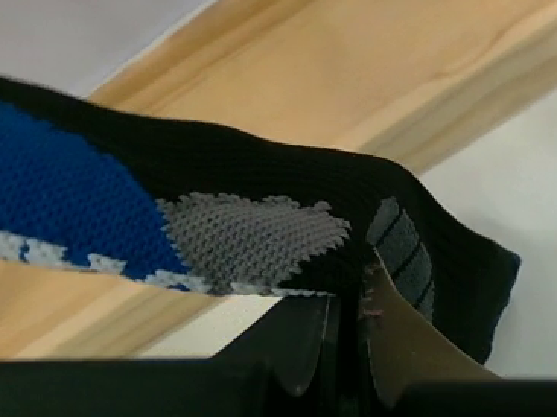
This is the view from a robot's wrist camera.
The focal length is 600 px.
Prompt: Please tell me the depth of the spot at column 148, row 391 as seen from the camera. Round it.
Response: Approximately 4 cm

Prompt: Locate a black sock and estimate the distance from the camera (cm). (Use "None" if it's out of view.)
Response: column 76, row 181, 9 cm

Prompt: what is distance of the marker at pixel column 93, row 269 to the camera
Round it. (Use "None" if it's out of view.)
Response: None

